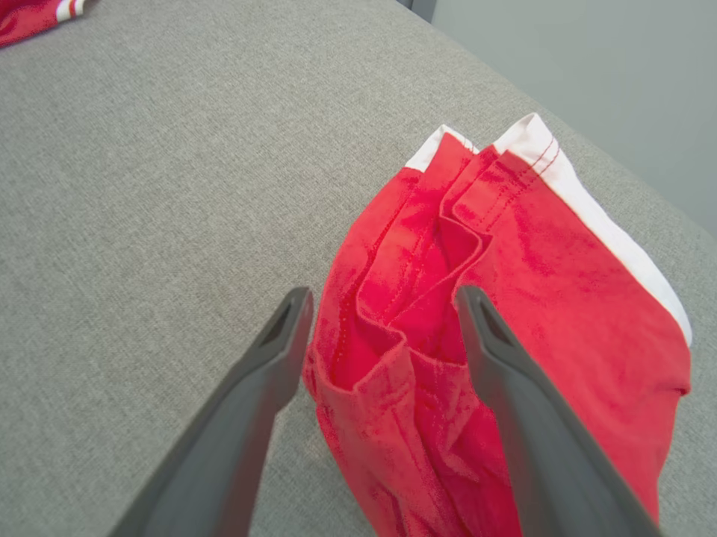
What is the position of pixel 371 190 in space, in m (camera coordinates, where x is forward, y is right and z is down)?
(0.202, 0.007, -0.043)

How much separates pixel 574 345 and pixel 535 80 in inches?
21.00

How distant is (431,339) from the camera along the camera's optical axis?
12.3cm

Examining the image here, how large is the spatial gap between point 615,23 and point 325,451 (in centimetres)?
56.2

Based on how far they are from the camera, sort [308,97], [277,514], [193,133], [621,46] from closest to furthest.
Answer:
[277,514] → [193,133] → [308,97] → [621,46]

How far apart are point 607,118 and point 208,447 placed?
620mm

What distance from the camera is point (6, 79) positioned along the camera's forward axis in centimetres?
20.9

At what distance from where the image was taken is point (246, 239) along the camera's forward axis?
18.1cm

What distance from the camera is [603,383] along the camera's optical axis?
0.137m

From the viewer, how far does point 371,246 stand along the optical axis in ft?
0.451

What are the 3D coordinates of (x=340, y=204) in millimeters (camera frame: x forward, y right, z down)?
(195, -10, -34)

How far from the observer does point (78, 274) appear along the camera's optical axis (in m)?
0.169

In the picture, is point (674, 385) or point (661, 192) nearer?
point (674, 385)

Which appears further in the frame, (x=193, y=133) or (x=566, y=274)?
(x=193, y=133)

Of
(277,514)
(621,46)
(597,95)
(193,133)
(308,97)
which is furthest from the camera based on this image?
(597,95)

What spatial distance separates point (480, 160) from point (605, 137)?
0.498 meters

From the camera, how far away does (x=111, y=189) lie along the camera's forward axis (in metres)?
0.186

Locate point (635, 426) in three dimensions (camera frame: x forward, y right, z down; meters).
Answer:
(0.133, 0.105, 0.060)

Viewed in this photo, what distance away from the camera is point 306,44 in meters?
0.250

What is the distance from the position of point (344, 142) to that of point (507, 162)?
0.101 metres

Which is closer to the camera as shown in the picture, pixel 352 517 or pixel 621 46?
pixel 352 517

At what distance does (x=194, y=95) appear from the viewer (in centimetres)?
21.5

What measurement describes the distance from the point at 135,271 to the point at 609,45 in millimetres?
572
